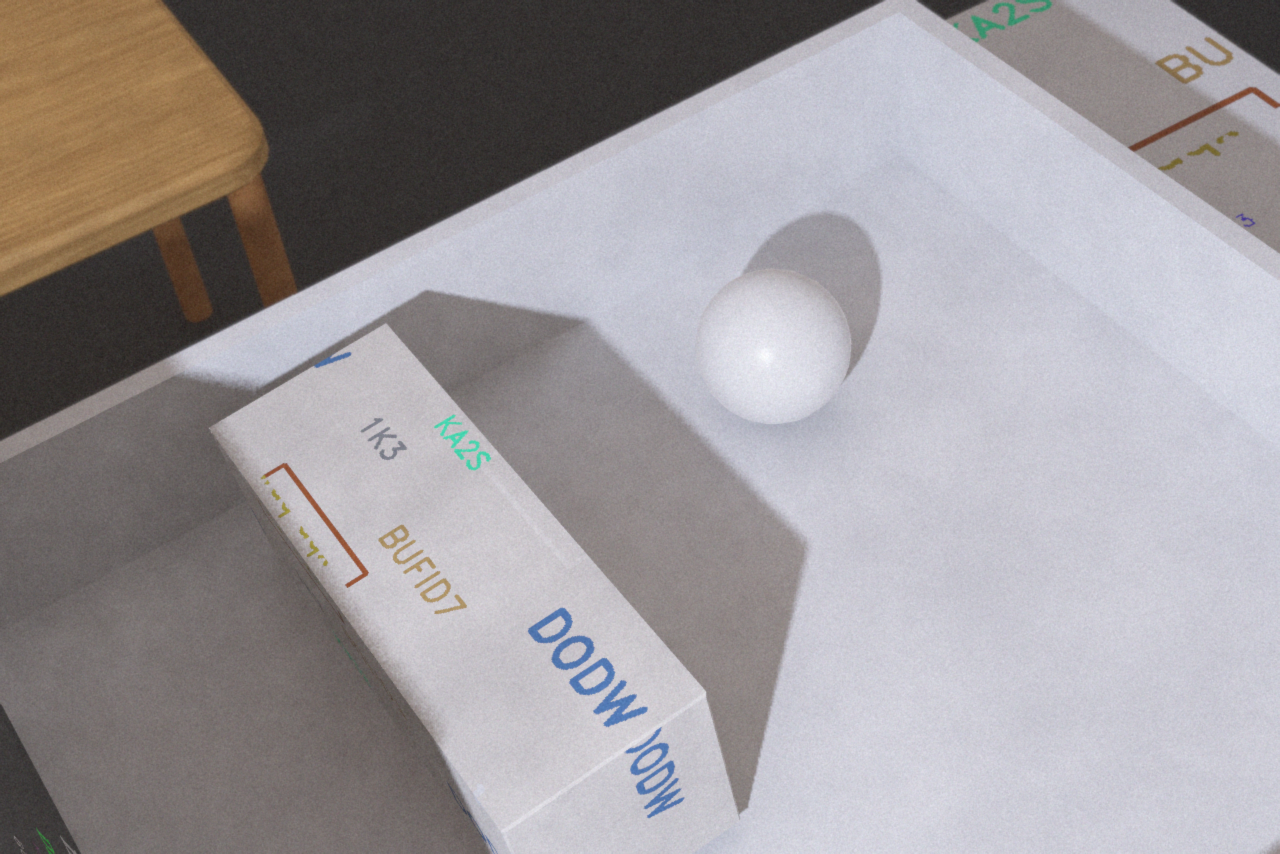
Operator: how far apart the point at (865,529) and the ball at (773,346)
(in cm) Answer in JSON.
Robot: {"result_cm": 7.2}
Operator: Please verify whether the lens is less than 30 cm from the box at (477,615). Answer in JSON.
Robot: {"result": false}
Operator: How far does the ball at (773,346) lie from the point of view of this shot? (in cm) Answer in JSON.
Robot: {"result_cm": 69.3}
